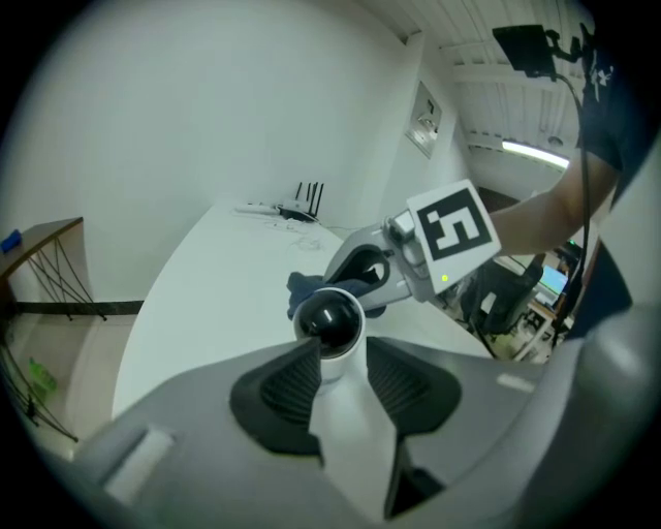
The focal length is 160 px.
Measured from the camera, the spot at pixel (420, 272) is 14.0 cm away.
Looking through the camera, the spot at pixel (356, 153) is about 104.3 cm away.
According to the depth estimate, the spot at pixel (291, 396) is 7.0 cm from the camera.
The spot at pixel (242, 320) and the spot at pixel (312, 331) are 14.5 cm apart.
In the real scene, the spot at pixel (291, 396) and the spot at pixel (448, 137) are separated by 218.8 cm, point to point.
